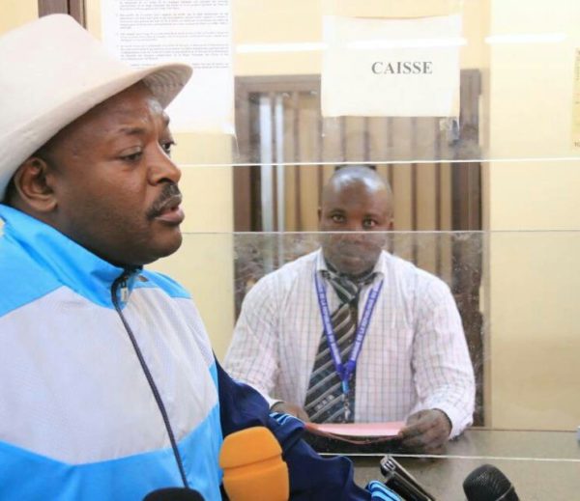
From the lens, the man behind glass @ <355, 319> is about 10.8 feet away.
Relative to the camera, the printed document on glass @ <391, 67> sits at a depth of 10.8 feet.
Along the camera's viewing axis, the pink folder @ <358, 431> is 10.8 feet out.
